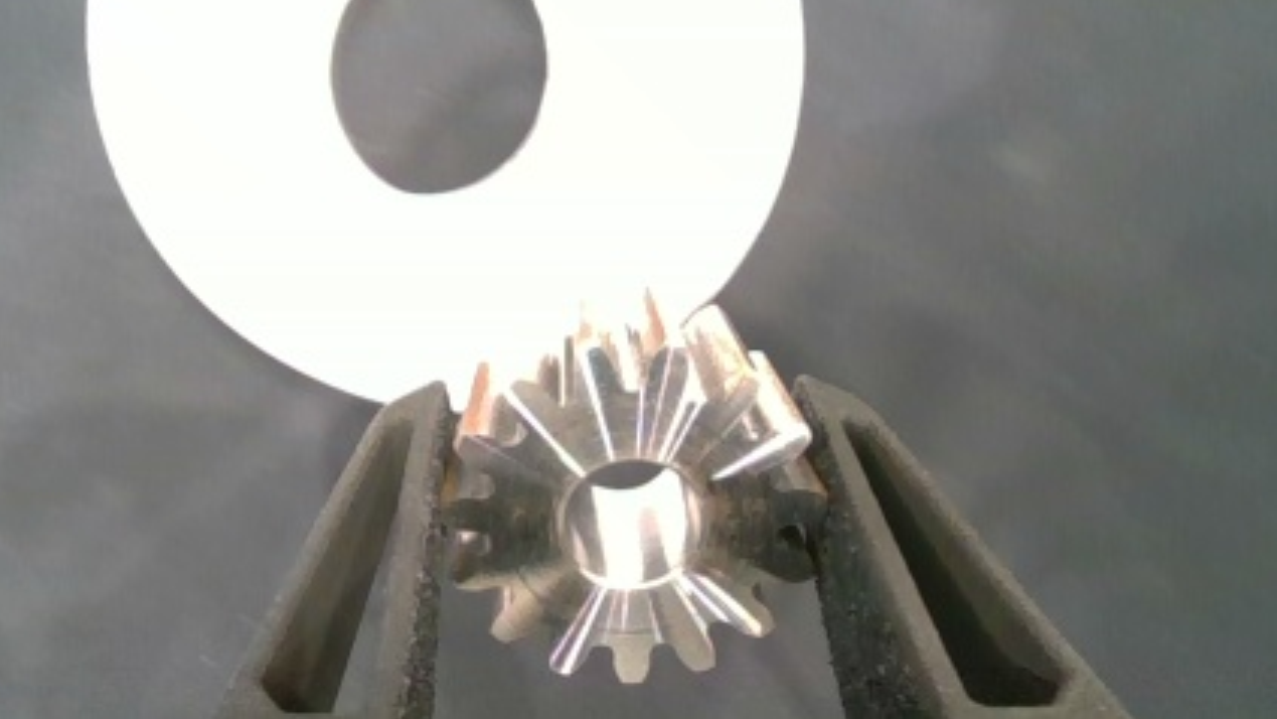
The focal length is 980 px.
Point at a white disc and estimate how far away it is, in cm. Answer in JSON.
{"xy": [381, 285], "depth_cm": 20.9}
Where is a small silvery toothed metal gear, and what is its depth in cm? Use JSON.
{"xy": [638, 499], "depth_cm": 11.4}
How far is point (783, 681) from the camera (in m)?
0.240
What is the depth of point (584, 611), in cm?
11.5
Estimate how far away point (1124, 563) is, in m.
0.227
